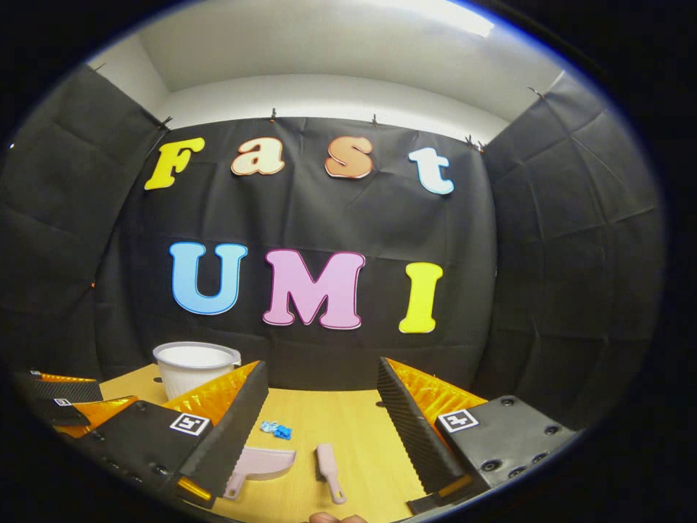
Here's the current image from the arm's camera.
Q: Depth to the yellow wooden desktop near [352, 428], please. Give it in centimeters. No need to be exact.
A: 53 centimeters, roughly.
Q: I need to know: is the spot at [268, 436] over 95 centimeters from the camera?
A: Nope.
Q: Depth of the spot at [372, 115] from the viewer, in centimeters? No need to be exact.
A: It's roughly 97 centimeters from the lens.
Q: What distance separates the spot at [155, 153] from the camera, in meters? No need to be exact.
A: The camera is 0.69 meters from the spot at [155, 153].
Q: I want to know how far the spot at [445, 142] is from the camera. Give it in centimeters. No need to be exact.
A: Looks like 100 centimeters.
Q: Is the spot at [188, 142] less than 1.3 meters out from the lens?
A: Yep.
